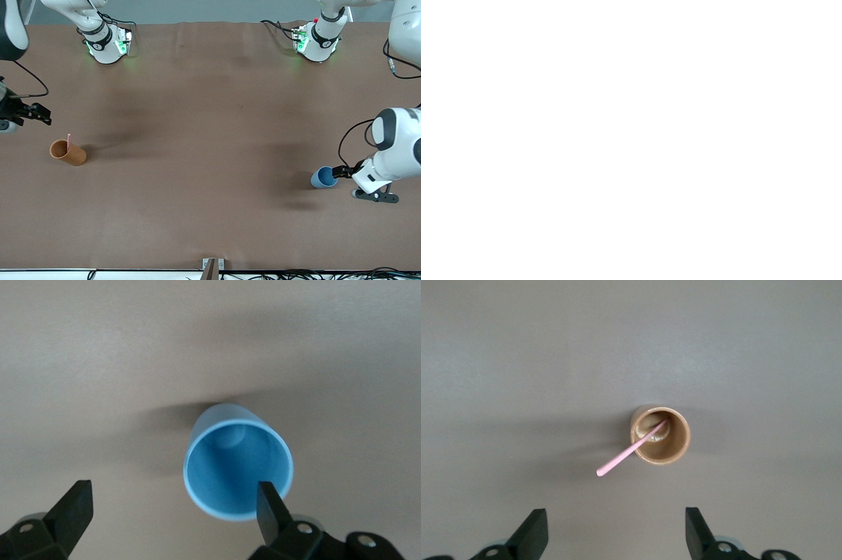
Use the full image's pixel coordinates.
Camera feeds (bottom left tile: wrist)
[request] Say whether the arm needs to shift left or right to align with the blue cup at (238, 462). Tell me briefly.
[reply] To line up with the blue cup at (238, 462), the gripper must shift right.
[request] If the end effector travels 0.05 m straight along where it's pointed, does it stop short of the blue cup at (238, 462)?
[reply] yes
